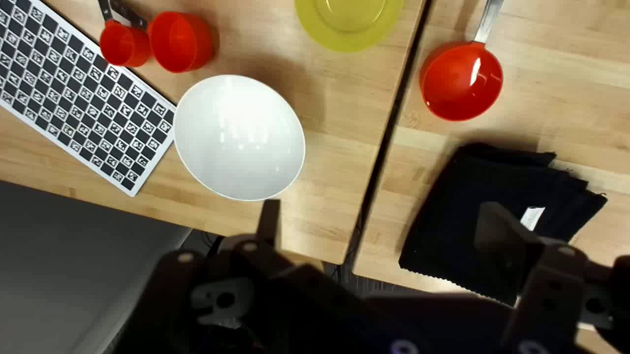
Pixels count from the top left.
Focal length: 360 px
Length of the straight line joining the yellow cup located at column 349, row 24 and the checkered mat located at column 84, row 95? Around 40.7 centimetres.
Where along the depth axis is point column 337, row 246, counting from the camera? Around 61.6 centimetres.
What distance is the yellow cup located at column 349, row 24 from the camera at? Around 44.3 centimetres.
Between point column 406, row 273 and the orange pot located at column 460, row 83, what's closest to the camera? The orange pot located at column 460, row 83.
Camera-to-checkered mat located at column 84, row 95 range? Around 54.5 centimetres.
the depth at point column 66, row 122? Around 57.6 centimetres.
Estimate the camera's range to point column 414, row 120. Around 48.9 centimetres.
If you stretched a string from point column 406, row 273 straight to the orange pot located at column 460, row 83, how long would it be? Around 32.8 centimetres.
